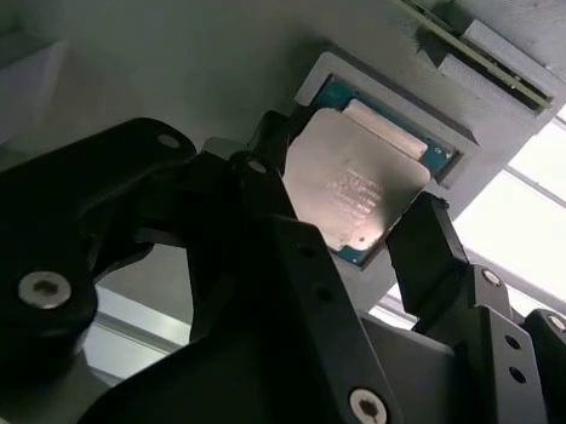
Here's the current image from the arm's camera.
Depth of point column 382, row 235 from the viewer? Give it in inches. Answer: 6.4 in
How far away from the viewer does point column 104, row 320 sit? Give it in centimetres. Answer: 22.7 cm
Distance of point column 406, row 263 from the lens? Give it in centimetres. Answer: 13.9 cm
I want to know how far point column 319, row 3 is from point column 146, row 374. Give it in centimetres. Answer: 11.2 cm
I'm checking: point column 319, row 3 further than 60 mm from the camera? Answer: yep
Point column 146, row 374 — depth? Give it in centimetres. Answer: 6.5 cm
